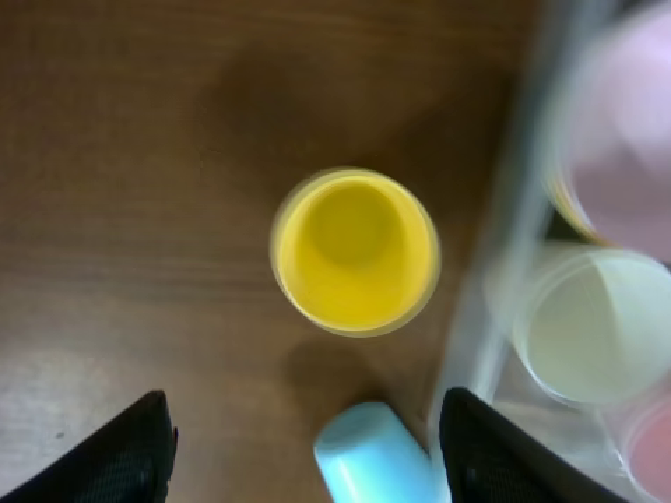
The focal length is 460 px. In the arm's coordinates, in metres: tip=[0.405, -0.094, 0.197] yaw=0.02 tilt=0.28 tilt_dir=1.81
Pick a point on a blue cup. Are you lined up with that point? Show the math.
Blue cup: at (373, 463)
Spot straight below the gripper: (331, 249)
Error right in the picture ≈ 0.030 m
Error up in the picture ≈ -0.125 m
Picture right, in the arm's axes = (cos(yaw), sin(yaw)) = (cos(0.02), sin(0.02)) = (1.000, 0.020)
Picture up, in the arm's axes = (-sin(yaw), cos(yaw)) = (-0.020, 1.000)
Move = error right * picture right + error up * picture up = 0.030 * (1.000, 0.020) + (-0.125) * (-0.020, 1.000) = (0.033, -0.124) m
Target = tip + move = (0.405, -0.094) + (0.033, -0.124) = (0.438, -0.218) m
Length of the move = sqrt(0.033^2 + (-0.124)^2) = 0.128 m
Lined up (within 0.02 m)? 0.128 >= 0.02, so no
